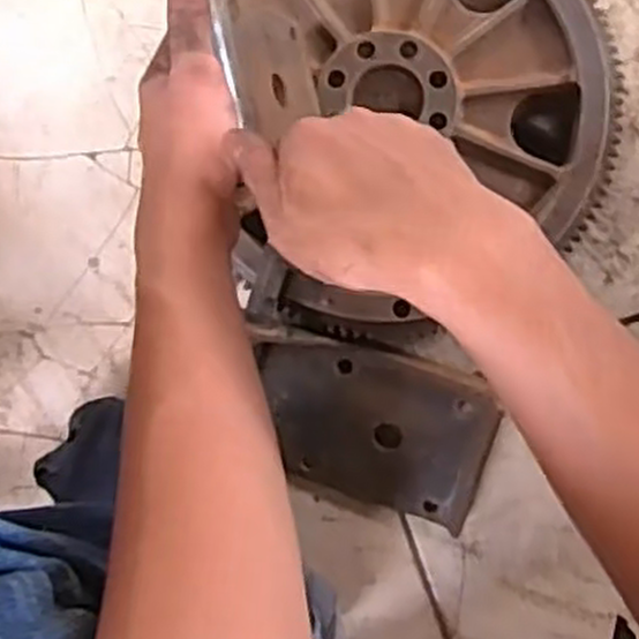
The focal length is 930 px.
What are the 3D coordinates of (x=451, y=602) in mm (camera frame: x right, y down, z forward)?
(97, 200, 703)

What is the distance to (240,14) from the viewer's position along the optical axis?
46.4cm

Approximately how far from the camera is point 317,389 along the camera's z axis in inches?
26.55

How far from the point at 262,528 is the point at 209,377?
0.062m

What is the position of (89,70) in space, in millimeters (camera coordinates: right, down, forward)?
(-171, -186, 678)

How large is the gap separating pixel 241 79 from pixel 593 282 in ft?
1.105

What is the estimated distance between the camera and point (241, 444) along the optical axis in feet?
1.166

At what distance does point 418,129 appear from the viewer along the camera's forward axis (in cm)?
37.6

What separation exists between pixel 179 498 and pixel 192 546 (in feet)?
0.058

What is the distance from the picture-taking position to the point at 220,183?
41.7cm

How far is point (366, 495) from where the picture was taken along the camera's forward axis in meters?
0.701

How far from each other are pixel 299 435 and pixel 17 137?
305mm

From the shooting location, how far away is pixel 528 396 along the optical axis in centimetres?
31.7

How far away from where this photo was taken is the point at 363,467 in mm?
696

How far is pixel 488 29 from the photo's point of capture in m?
0.628

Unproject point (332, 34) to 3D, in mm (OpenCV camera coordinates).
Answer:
(9, -202, 632)

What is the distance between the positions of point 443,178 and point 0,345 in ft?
1.566
